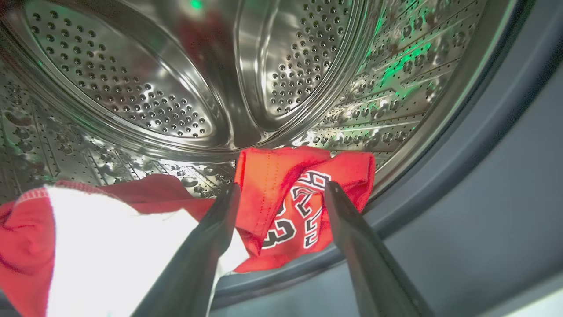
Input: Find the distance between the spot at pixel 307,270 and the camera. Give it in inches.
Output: It's 5.8 in away.
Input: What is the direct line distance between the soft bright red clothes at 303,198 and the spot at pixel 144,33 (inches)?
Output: My estimate is 13.4 in.
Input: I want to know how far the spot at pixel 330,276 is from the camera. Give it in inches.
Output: 5.4 in, roughly.
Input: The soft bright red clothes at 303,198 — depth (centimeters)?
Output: Its depth is about 12.1 cm.
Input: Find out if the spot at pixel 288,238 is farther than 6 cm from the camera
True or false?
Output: true
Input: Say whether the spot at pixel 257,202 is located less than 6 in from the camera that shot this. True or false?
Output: true
